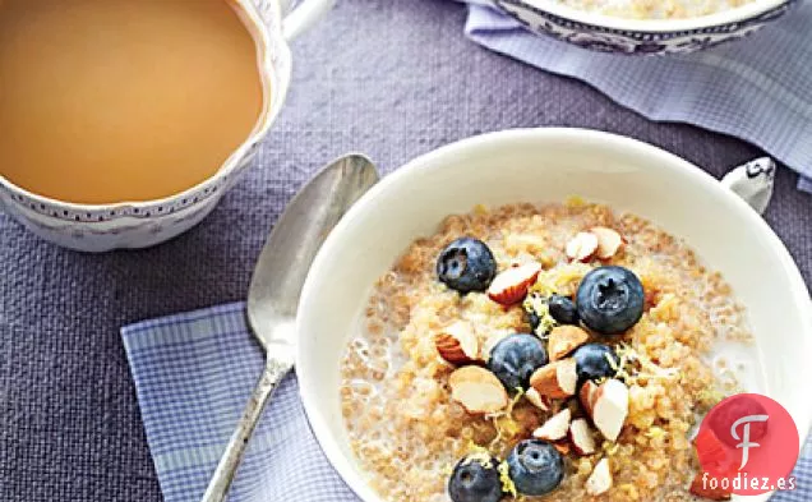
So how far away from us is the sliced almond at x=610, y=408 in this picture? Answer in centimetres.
48.2
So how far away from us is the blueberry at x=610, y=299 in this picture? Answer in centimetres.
49.3
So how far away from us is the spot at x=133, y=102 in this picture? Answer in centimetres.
54.5
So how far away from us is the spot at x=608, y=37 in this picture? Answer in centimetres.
56.0
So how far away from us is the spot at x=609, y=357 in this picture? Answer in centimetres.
48.9
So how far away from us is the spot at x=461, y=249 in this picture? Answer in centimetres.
51.2
